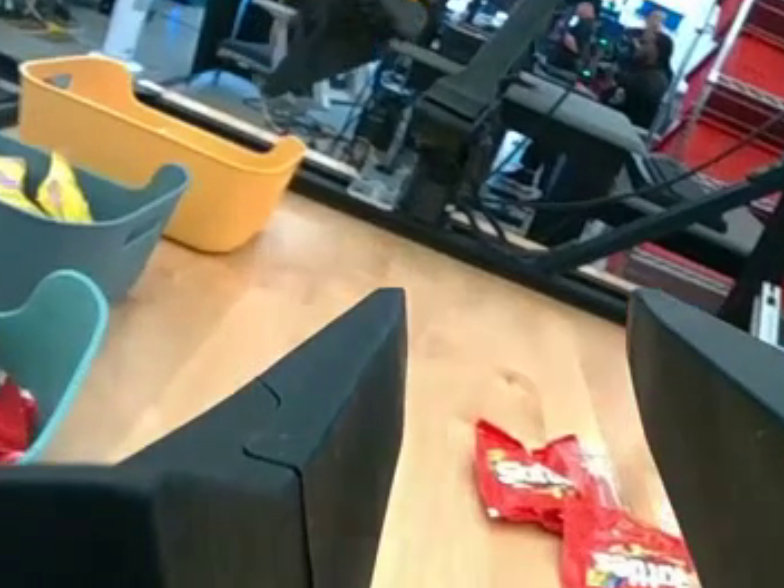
1. Which side of the red candy packet @ <622, 555> is the midpoint between the yellow packet @ <59, 192> and the red candy packet @ <622, 555>, left or right?
Left
2. To correct an aim that landed on the yellow packet @ <59, 192> when the red candy packet @ <622, 555> was the target, which way in the image should it move, right or left?
Right
3. If the picture loses rows of pixels from its bottom, does the yellow packet @ <59, 192> outlast the red candy packet @ <622, 555>?
Yes
